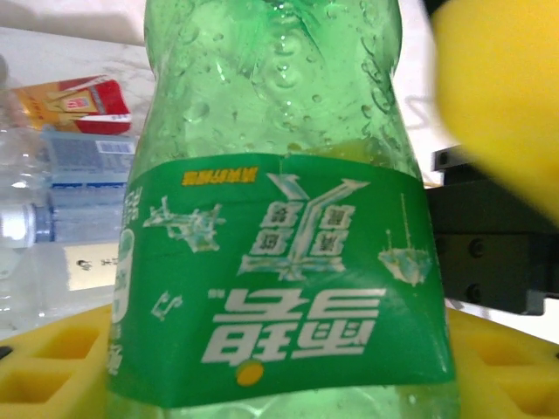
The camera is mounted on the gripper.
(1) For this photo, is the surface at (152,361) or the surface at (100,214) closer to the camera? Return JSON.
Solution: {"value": "surface at (152,361)"}
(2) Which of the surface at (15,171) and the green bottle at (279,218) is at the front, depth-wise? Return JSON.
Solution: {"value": "green bottle at (279,218)"}
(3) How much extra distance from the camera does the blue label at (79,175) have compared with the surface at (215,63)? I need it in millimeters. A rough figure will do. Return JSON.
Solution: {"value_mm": 208}
